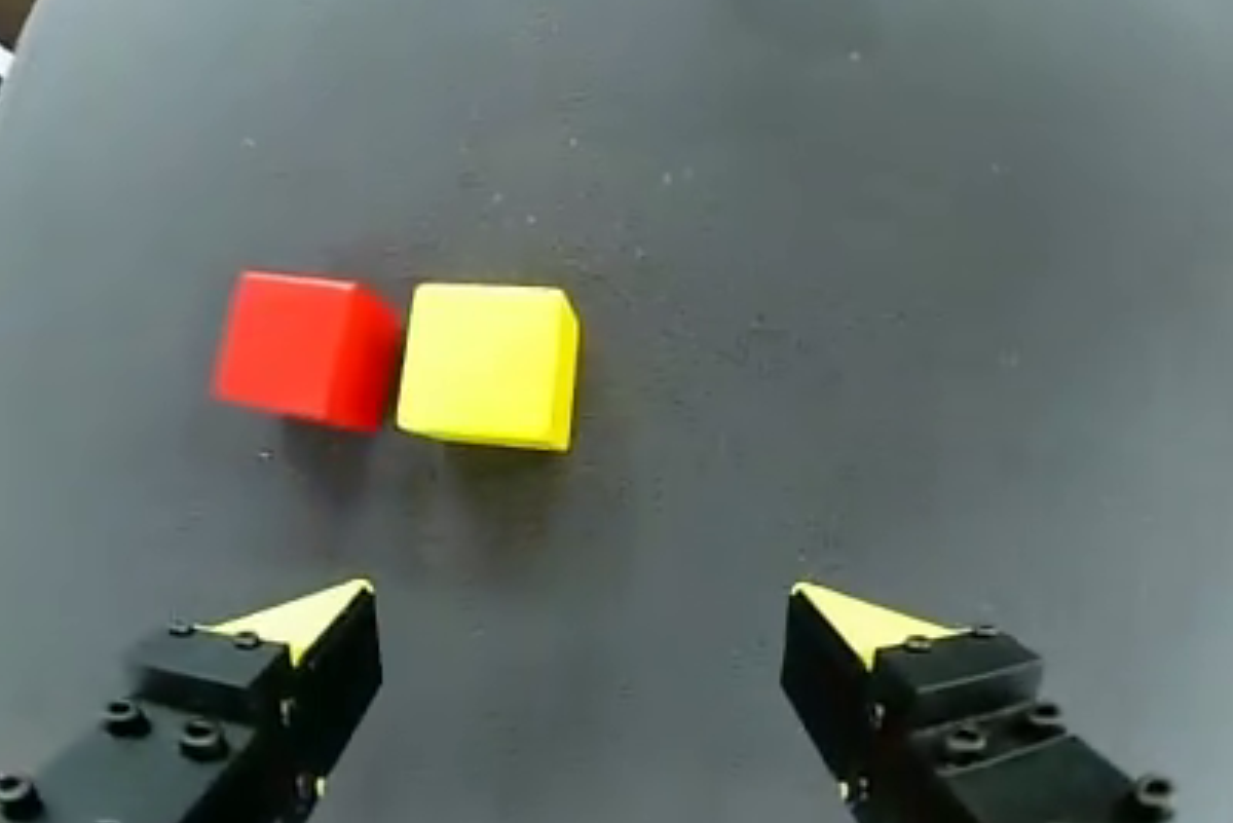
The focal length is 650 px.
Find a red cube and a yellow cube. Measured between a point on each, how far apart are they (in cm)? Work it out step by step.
Red cube: at (312, 340), depth ≈ 13.3 cm
Yellow cube: at (491, 352), depth ≈ 12.6 cm
Gap in the image plane ≈ 4.1 cm
Depth gap = 13.3 - 12.6 = 0.7 cm
Straight-line distance = sqrt(gap in the image plane^2 + depth gap^2) = sqrt(4.1^2 + 0.7^2) = 4.2 cm
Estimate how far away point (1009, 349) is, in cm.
14.2
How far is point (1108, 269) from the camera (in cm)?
14.2
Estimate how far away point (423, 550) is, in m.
0.149
